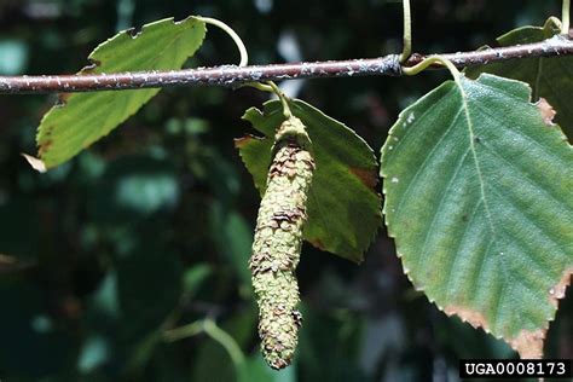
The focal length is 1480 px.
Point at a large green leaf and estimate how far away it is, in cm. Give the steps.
Pixel: (111, 104)
Opposite edges: (39, 156), (192, 17)
Size in the image = √((192 − 39)² + (156 − 17)²) = 207 px
True size ≈ 3.3 cm
Distance from the camera = focal length × true size ÷ size in the image = 1480 × 3.3 ÷ 207 = 23.6 cm
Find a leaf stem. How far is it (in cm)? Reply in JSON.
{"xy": [429, 63], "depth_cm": 21.3}
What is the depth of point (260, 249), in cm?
20.4
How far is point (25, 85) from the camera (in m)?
0.210
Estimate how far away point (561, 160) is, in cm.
21.2
